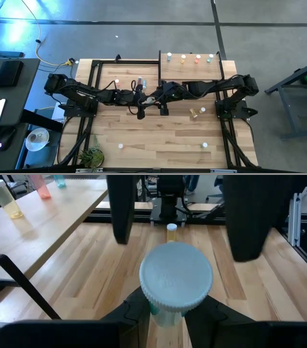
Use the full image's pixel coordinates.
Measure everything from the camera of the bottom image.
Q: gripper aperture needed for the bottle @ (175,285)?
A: 2.9 centimeters.
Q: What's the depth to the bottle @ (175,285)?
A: 5.9 centimeters.
